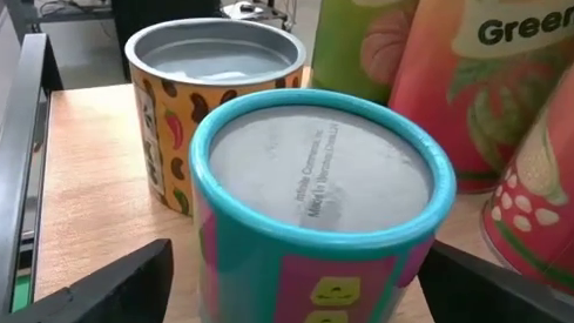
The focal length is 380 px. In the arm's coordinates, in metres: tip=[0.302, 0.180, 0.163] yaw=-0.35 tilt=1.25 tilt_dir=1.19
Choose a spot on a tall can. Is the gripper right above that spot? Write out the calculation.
Tall can: at (502, 27)
Where the gripper would land: (297, 255)
Offset right in the picture ≈ 0.066 m
Offset up in the picture ≈ 0.060 m
Picture right, in the arm's axes = (cos(yaw), sin(yaw)) = (cos(-0.35), sin(-0.35)) = (0.939, -0.343)
Picture up, in the arm's axes = (-sin(yaw), cos(yaw)) = (0.343, 0.939)
Move = offset right * picture right + offset up * picture up = 0.066 * (0.939, -0.343) + 0.060 * (0.343, 0.939) = (0.083, 0.034) m
Goal = tip + move = (0.302, 0.180) + (0.083, 0.034) = (0.385, 0.214) m
Distance to move = sqrt(0.083^2 + 0.034^2) = 0.090 m
Lined up (within 0.02 m)? 0.090 >= 0.02, so no
